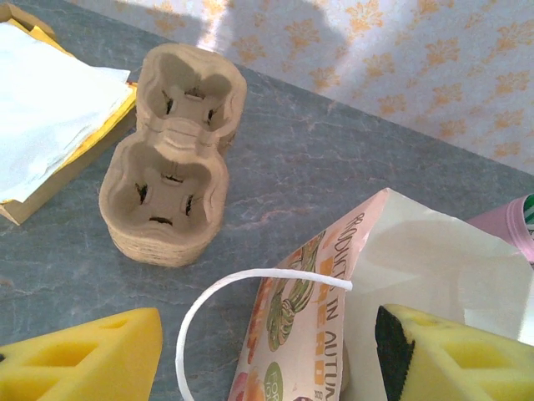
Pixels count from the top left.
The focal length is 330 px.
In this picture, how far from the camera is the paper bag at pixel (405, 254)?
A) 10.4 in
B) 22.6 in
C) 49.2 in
A
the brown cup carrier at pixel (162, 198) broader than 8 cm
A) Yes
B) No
A
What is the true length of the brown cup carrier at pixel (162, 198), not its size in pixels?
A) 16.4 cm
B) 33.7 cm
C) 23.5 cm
C
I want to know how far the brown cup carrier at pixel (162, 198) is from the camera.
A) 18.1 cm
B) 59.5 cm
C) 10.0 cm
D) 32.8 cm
D
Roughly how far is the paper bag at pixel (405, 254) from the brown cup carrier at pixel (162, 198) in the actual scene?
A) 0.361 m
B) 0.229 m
B
